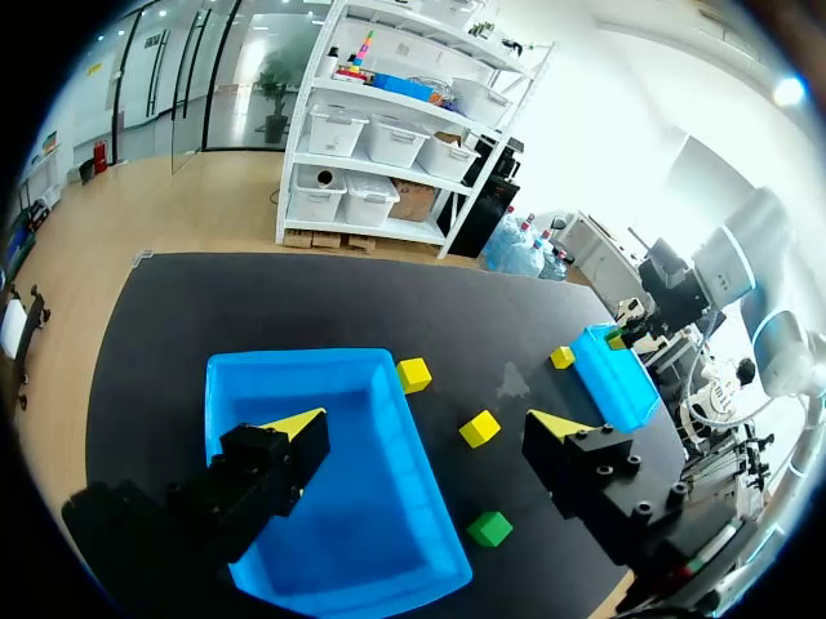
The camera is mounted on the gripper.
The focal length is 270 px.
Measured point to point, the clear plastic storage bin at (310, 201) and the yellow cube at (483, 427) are one hundred forty-three centimetres apart.
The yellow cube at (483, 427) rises three centimetres from the tabletop.
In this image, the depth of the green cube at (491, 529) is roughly twenty centimetres.
